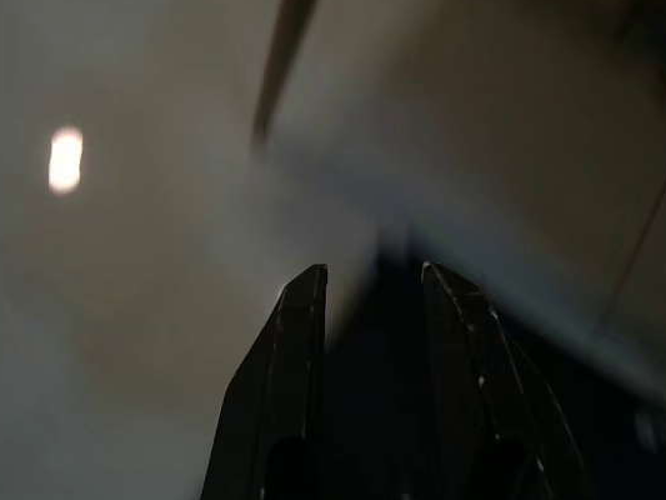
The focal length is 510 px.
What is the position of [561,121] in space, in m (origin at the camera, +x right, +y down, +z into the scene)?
(0.403, -0.226, 0.872)

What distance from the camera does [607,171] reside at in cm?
84.4

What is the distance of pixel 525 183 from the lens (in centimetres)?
83.2

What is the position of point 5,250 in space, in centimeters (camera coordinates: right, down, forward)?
(-48.7, 0.0, 76.9)

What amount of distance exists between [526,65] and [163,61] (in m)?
0.65

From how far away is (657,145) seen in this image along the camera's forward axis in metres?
0.86

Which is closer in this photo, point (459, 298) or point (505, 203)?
point (459, 298)

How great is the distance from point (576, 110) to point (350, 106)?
0.41 metres

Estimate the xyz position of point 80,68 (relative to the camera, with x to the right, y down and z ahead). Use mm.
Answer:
(-425, -307, 855)

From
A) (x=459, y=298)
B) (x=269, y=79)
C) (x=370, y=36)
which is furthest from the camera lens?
(x=370, y=36)

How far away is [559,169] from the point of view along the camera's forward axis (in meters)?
0.84

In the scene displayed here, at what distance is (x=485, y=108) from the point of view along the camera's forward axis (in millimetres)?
876

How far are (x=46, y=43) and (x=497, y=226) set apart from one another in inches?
32.35

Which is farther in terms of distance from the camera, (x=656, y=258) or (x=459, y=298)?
(x=656, y=258)

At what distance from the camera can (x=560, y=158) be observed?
848 mm

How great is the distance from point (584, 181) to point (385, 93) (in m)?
0.37

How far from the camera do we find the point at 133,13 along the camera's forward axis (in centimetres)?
90.3

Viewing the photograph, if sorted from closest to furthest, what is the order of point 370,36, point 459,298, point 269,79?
point 459,298
point 269,79
point 370,36

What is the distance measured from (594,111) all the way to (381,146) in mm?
395

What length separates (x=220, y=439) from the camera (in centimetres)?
7.0

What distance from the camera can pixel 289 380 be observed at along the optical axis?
0.07 meters

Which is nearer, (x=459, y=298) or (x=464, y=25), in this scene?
(x=459, y=298)

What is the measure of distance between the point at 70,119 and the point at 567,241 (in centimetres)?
82.6
